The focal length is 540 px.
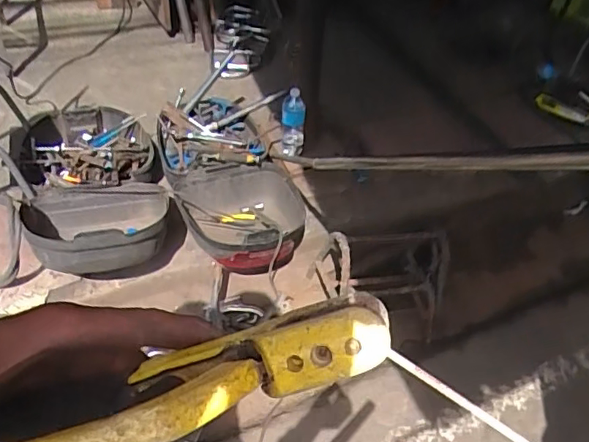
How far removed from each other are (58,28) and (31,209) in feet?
3.080

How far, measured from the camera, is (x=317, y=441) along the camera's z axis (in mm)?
1386

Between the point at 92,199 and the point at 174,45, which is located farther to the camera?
the point at 174,45

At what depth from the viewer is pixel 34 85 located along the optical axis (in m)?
1.844

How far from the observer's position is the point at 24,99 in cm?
184.4

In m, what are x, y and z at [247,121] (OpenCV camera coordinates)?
(-0.160, -0.343, 1.852)

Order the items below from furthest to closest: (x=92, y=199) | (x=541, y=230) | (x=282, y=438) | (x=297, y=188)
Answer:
(x=541, y=230) → (x=297, y=188) → (x=92, y=199) → (x=282, y=438)

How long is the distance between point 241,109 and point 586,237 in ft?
4.465

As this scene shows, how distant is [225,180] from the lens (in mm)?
1717

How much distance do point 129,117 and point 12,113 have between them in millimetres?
350

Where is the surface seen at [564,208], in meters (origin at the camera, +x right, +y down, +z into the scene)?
(1.045, -0.047, 2.037)

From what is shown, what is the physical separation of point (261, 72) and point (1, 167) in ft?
3.412

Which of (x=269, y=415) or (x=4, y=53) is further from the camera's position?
(x=4, y=53)

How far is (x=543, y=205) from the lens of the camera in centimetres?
202.4

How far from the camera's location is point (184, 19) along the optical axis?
8.135 feet

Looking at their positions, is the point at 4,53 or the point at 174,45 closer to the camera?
the point at 4,53

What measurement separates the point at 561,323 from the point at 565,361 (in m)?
0.125

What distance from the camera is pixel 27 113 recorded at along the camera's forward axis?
5.896ft

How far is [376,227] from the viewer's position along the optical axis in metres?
1.869

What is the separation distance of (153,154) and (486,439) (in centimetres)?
129.6

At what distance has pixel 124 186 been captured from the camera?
1597 millimetres

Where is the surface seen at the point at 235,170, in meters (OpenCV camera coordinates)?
(-0.186, -0.160, 1.726)

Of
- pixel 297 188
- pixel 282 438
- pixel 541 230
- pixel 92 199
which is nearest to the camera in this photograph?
pixel 282 438
